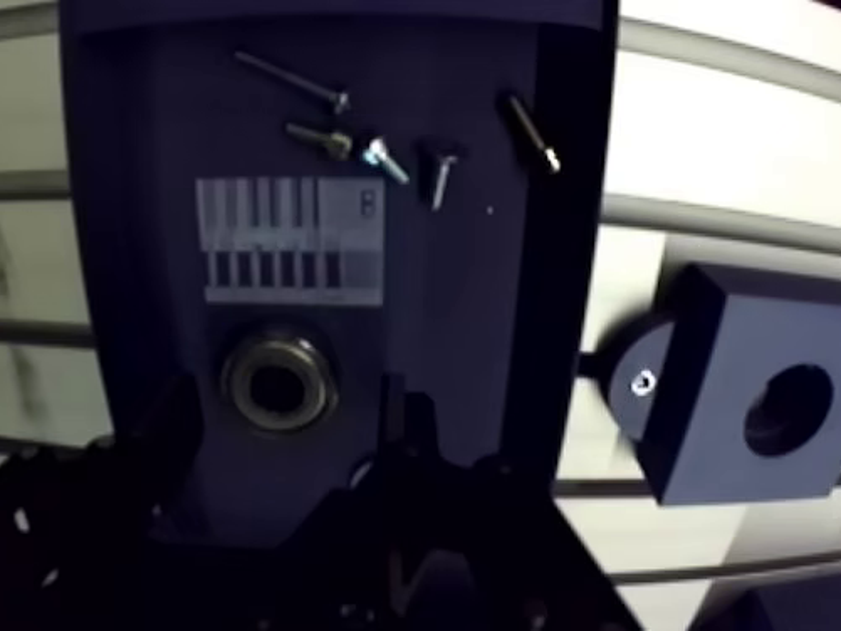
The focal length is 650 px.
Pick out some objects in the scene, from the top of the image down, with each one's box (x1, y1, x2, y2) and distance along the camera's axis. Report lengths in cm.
- dark plastic tray: [62, 0, 616, 544], 18.0 cm
- metal screw: [233, 50, 351, 114], 14.6 cm
- metal screw: [507, 94, 561, 175], 15.1 cm
- metal screw: [285, 123, 354, 161], 15.1 cm
- metal screw: [361, 136, 410, 185], 15.3 cm
- metal screw: [431, 154, 458, 211], 15.3 cm
- metal bearing ring: [222, 332, 337, 433], 18.1 cm
- metal screw: [629, 369, 658, 398], 18.8 cm

